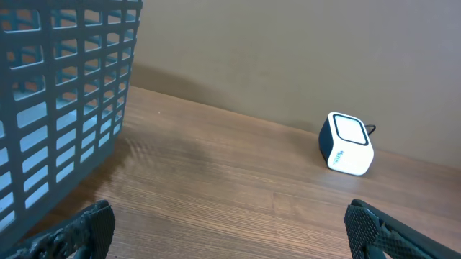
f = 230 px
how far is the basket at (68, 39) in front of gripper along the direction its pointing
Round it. 13 cm
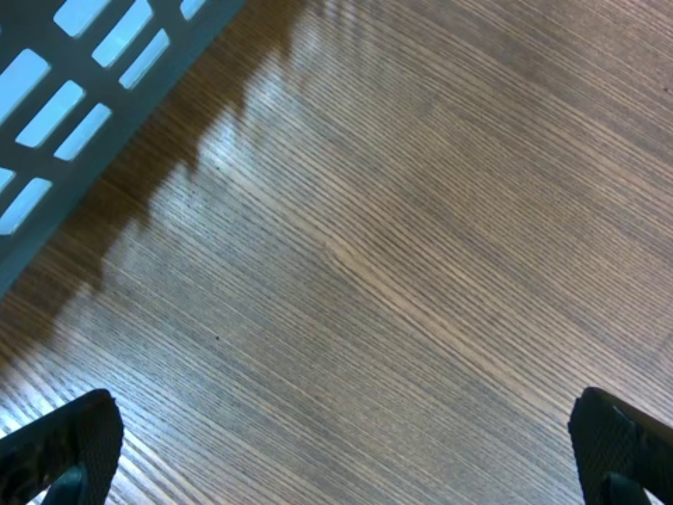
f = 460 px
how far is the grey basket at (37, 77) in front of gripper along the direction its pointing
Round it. 8 cm
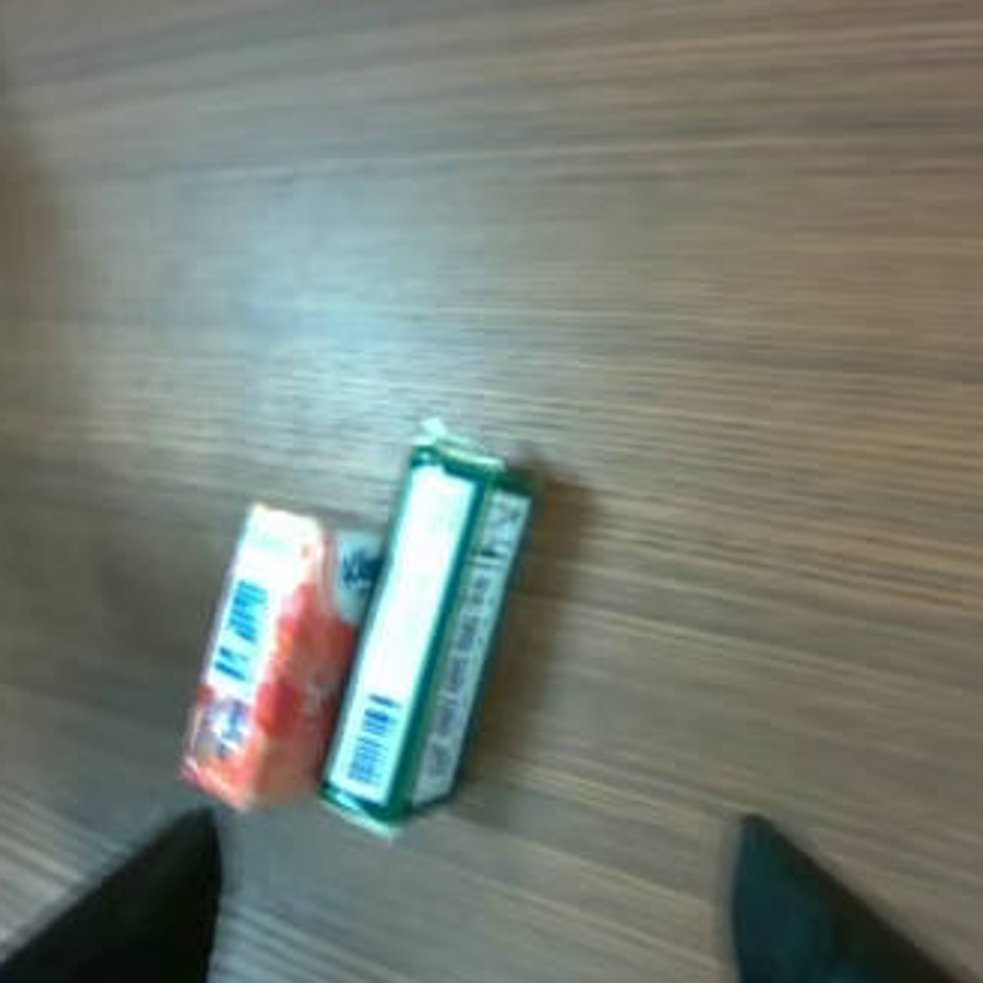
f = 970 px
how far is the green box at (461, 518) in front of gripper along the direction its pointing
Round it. 14 cm
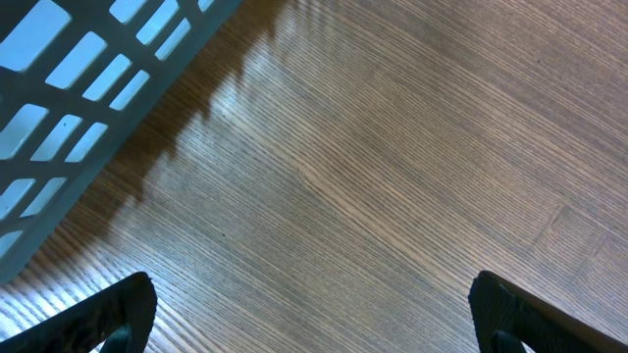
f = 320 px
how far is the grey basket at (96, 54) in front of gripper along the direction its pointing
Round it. 7 cm
